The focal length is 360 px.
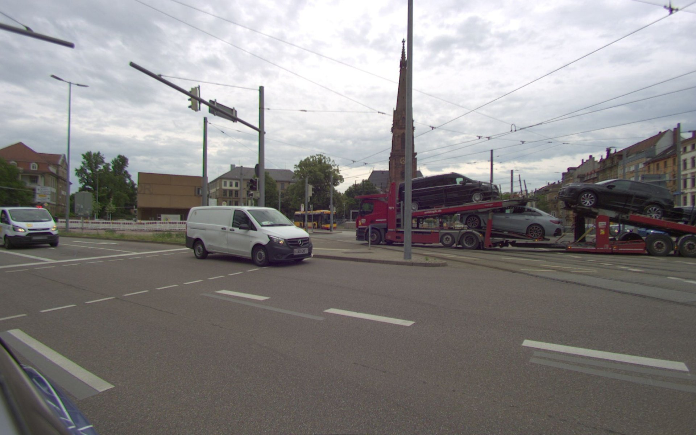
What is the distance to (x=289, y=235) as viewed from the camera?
39.2 feet

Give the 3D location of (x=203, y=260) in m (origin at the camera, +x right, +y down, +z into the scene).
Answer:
(-4.91, 1.52, 12.77)

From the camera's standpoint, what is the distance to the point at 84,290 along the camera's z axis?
770 centimetres

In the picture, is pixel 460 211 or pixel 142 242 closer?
pixel 460 211

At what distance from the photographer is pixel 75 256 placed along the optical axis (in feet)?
46.2

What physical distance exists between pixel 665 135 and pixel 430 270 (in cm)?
9937

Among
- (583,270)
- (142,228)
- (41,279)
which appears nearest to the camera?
(41,279)

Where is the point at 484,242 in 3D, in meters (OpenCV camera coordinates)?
(7.03, 1.24, 17.87)

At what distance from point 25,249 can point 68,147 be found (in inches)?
613

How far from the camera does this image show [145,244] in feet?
66.4

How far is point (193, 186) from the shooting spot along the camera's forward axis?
53318mm

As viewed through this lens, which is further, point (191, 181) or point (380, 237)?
point (191, 181)

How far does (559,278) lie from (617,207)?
36.3 ft

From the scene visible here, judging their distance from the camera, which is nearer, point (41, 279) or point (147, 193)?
point (41, 279)

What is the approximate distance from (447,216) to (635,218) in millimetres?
8006

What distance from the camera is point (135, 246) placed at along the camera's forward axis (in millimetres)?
18608

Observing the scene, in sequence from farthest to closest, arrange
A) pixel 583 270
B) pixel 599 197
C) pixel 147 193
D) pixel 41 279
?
pixel 147 193, pixel 599 197, pixel 583 270, pixel 41 279

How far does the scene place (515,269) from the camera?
1045 cm

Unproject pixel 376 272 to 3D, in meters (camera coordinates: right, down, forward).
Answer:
(0.90, 1.49, 9.81)

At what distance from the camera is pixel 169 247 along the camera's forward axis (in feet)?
59.5

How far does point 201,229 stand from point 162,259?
6.28 ft

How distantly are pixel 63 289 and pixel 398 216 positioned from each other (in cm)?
1559

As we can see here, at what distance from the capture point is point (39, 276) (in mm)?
9560
